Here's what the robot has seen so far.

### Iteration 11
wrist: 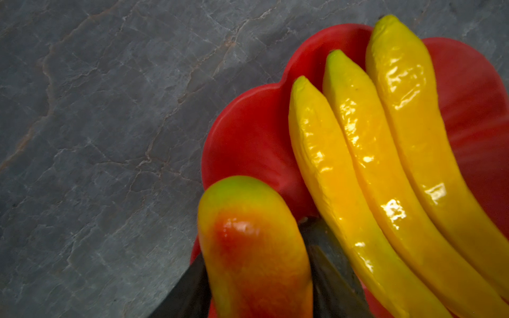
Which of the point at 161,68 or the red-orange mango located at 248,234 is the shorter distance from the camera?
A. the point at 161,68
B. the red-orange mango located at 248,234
B
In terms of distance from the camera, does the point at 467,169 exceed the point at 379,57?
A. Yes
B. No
A
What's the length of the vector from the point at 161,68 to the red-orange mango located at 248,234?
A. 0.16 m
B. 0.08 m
A

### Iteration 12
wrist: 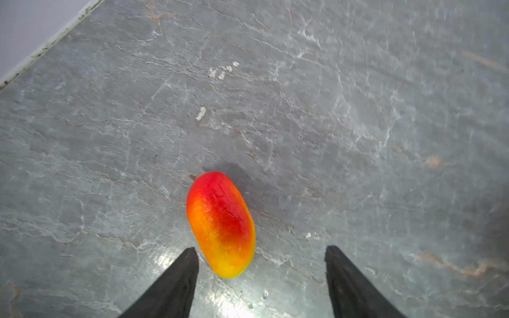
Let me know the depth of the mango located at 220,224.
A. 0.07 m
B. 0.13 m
B
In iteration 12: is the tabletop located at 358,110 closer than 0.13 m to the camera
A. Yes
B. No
B
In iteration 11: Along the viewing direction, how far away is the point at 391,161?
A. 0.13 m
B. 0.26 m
A
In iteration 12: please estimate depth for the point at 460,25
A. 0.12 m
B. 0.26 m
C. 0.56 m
B
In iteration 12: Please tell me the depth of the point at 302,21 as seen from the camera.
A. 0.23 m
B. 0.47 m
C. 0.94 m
A
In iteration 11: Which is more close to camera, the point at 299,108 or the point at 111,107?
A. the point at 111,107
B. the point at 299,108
B
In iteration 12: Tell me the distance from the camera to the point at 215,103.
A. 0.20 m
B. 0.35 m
A
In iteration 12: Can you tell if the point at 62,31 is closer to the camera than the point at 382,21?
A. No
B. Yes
B
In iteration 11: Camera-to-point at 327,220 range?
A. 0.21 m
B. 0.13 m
B
